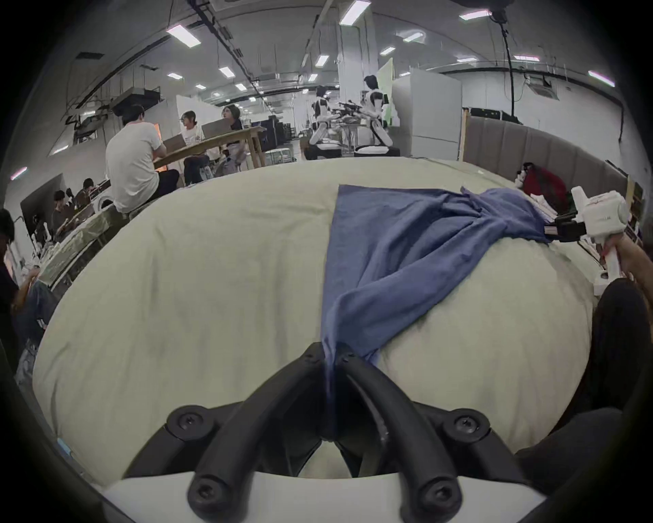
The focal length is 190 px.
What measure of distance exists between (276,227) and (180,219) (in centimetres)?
34.6

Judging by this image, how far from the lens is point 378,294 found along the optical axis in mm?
148

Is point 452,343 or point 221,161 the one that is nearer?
point 452,343

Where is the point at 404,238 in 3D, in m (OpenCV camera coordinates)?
(0.101, -0.031, 0.240)

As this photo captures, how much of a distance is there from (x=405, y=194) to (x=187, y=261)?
0.454 meters

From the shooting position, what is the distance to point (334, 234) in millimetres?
281

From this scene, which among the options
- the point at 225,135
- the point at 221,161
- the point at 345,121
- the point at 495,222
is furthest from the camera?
the point at 345,121

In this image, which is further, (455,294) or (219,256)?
(219,256)

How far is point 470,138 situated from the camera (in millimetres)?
876

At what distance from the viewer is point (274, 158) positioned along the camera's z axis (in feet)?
7.548

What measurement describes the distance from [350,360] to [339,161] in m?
0.916

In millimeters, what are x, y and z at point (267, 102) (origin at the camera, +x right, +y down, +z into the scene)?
(-2276, -6033, 5489)

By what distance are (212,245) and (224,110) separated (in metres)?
2.659

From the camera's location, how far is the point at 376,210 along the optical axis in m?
0.321

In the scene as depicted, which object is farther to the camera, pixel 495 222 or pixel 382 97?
pixel 382 97

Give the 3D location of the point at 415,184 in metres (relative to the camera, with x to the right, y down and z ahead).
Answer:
(0.257, -0.227, 0.498)

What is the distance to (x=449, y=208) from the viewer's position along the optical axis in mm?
304

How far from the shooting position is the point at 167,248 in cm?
30.5

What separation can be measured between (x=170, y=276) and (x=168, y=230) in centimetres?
23.3

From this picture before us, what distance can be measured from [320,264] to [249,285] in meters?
0.088

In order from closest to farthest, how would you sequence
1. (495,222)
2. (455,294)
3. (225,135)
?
1. (455,294)
2. (495,222)
3. (225,135)

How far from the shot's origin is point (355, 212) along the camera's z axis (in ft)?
1.085

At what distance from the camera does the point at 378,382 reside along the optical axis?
0.240 feet
